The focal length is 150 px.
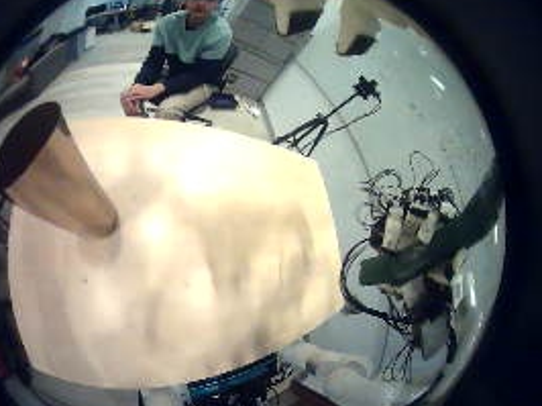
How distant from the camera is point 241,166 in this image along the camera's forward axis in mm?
505

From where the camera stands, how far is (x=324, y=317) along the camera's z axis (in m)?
0.543

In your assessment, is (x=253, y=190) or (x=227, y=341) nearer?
(x=227, y=341)

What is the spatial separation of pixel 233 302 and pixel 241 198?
0.298m

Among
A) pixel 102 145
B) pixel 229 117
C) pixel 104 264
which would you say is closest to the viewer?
pixel 104 264

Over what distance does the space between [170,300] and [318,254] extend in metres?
0.567

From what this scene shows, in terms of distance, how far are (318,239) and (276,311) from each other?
1.150ft

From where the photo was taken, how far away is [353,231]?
3.755ft

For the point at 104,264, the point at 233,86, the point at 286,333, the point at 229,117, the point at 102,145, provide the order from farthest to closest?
the point at 233,86 → the point at 229,117 → the point at 286,333 → the point at 102,145 → the point at 104,264

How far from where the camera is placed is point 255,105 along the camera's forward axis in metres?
2.106

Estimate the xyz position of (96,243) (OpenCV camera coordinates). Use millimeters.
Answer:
(-351, 74, 171)

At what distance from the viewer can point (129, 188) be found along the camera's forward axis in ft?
0.844

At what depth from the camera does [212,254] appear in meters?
0.342

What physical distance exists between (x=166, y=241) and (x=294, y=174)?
57.4 cm

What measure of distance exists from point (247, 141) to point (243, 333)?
63.7 cm

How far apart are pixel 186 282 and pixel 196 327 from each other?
114 millimetres

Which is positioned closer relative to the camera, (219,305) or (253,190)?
(219,305)

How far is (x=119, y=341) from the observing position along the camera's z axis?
12.2 centimetres

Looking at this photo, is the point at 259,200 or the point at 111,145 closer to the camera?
the point at 111,145

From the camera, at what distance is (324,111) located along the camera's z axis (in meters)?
1.350

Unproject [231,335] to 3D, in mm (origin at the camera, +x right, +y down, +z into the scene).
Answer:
(-80, 337, 291)

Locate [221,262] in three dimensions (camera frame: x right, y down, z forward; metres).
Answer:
(-0.121, 0.149, 0.348)

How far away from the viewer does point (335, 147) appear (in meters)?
1.312
